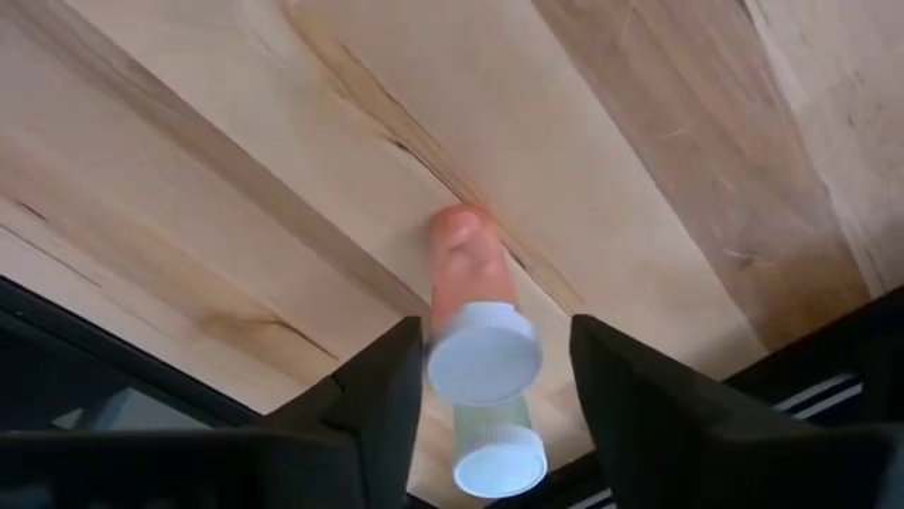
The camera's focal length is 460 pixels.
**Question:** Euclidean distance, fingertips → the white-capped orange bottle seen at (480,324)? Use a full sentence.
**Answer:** Measured at the fingertips, my distance to the white-capped orange bottle seen at (480,324) is 1.3 centimeters.

